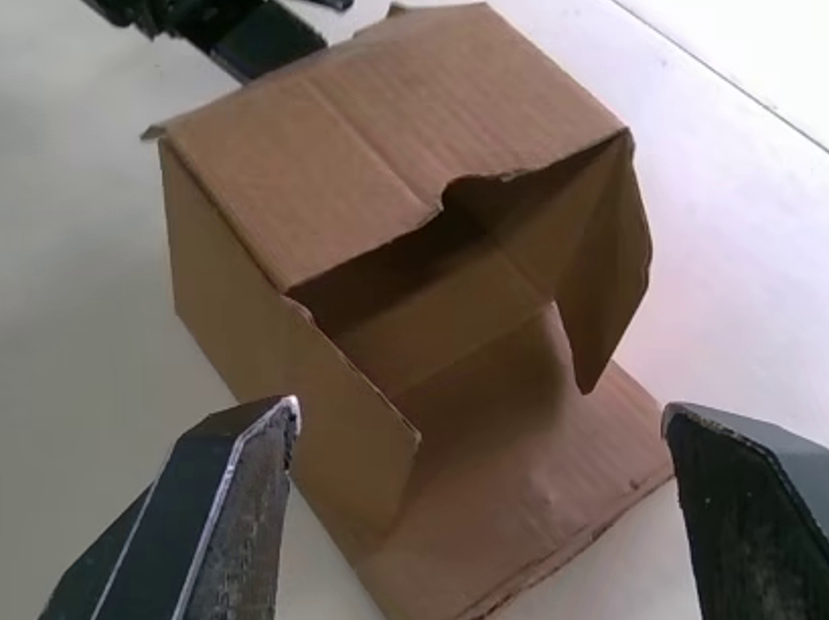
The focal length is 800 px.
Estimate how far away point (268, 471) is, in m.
0.086
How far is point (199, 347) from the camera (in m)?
0.248
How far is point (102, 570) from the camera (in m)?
0.064
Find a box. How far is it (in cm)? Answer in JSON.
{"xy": [361, 173], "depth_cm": 20.3}
